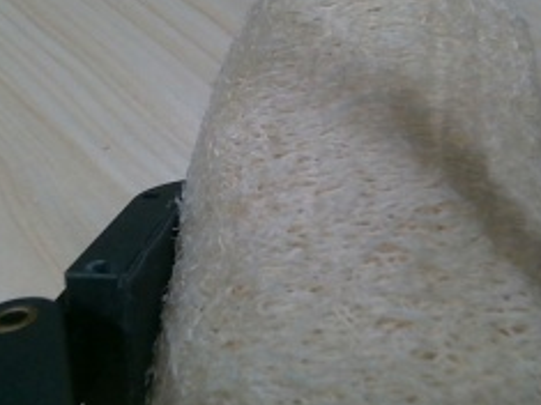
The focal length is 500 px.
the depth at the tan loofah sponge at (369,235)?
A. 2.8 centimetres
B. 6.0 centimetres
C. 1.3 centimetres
B
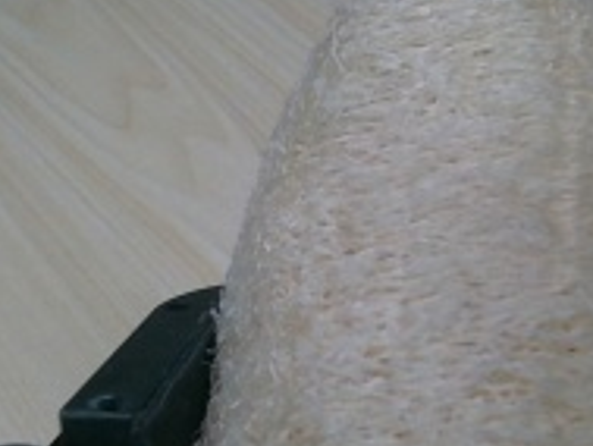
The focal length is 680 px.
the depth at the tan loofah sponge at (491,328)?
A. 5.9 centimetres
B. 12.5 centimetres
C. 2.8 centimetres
A
